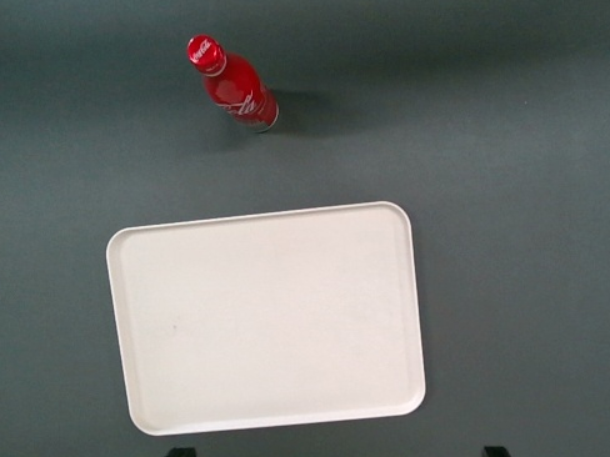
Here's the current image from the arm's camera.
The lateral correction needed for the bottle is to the left.
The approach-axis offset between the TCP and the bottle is 32.1 centimetres.
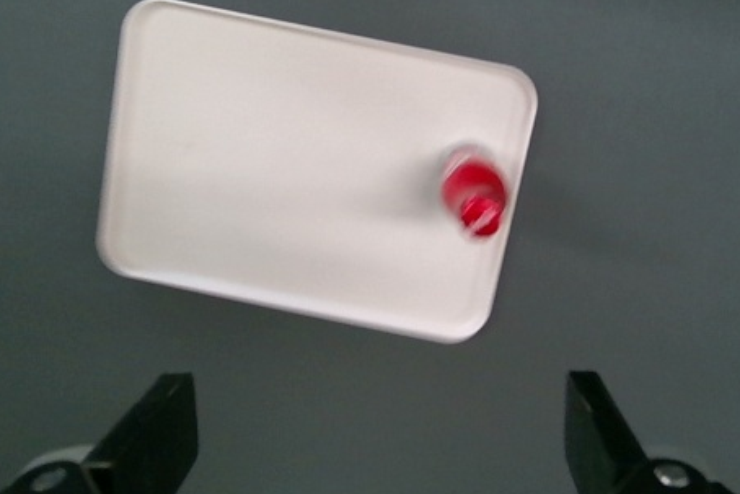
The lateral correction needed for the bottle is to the right.
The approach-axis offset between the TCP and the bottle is 31.1 centimetres.
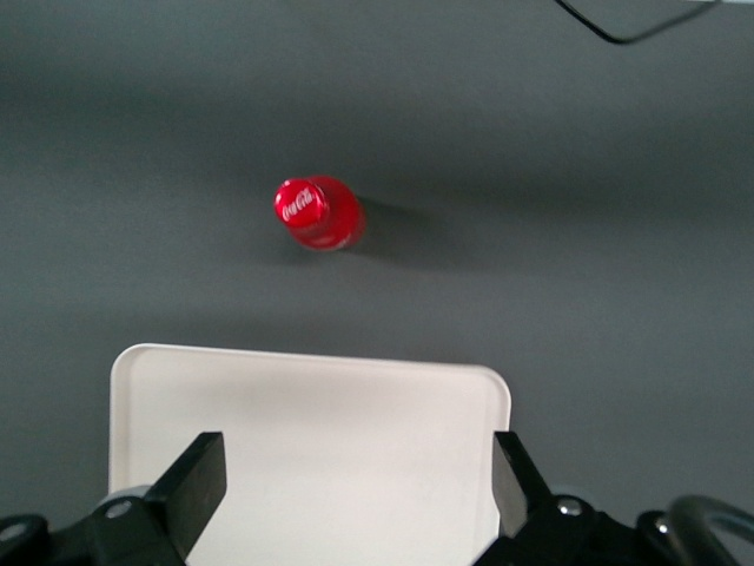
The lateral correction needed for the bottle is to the left.
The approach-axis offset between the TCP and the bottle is 10.3 centimetres.
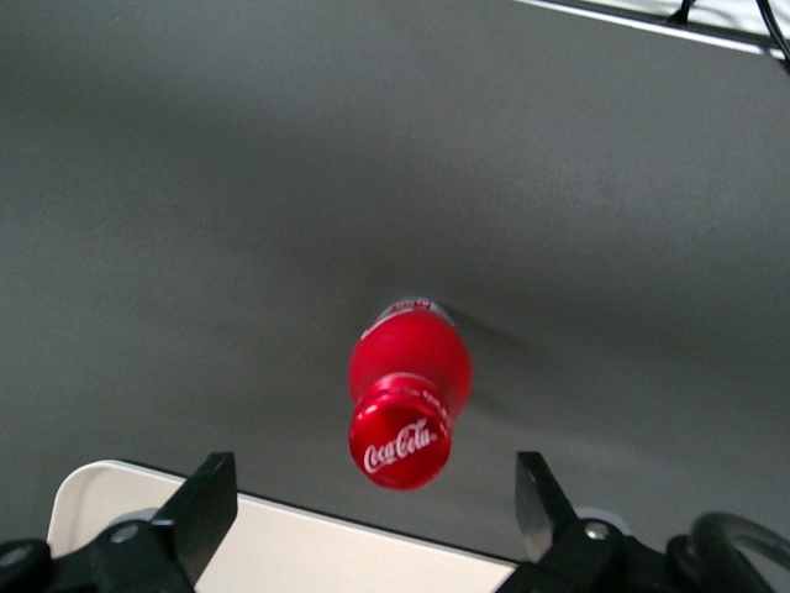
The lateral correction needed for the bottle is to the right.
